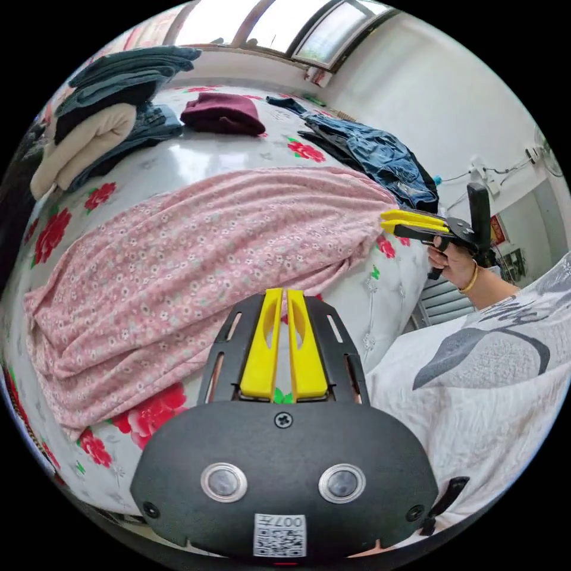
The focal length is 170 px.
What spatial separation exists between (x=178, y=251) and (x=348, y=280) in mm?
296

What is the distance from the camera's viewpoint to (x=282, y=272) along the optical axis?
9.78 inches

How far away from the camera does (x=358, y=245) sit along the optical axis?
33.3cm

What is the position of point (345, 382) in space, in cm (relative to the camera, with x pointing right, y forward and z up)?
(2.5, 6.4, -4.0)

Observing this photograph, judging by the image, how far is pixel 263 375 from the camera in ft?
0.22

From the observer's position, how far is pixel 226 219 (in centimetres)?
24.8

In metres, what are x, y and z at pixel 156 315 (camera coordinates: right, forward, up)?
(-0.166, 0.174, -0.032)

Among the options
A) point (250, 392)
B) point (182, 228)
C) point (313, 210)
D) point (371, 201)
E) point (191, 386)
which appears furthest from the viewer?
point (371, 201)

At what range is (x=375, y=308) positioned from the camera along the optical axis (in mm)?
317

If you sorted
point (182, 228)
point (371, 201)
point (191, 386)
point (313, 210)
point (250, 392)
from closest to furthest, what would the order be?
point (250, 392) < point (191, 386) < point (182, 228) < point (313, 210) < point (371, 201)

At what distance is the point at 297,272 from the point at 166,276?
19.2 centimetres

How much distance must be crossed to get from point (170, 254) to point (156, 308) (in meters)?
0.08

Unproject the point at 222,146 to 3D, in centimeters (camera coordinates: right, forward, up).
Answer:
(-17.0, 32.4, 37.8)

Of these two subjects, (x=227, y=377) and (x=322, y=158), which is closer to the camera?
(x=227, y=377)

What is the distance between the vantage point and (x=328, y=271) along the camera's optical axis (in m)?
0.28

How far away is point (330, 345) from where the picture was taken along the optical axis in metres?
0.08

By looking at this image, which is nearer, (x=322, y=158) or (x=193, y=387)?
(x=193, y=387)

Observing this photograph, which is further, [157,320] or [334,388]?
[157,320]

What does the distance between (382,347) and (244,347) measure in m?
0.32

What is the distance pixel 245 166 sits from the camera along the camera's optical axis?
323 millimetres

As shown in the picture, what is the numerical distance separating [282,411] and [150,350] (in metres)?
0.20

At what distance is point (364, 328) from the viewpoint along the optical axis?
28.9 centimetres
